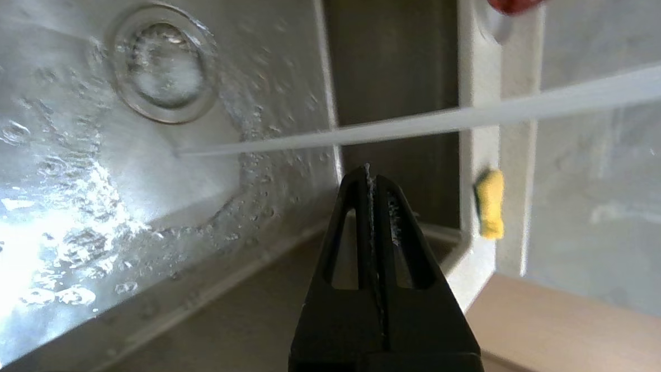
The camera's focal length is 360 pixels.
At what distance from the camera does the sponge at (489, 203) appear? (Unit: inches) Roughly 19.7 inches
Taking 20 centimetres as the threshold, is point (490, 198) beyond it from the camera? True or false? True
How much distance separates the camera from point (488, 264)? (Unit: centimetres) Roughly 57.6 centimetres
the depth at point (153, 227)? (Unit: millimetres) Roughly 418 millimetres
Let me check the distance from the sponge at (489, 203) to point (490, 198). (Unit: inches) Roughly 0.3 inches
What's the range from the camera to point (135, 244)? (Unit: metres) Roughly 0.405 metres
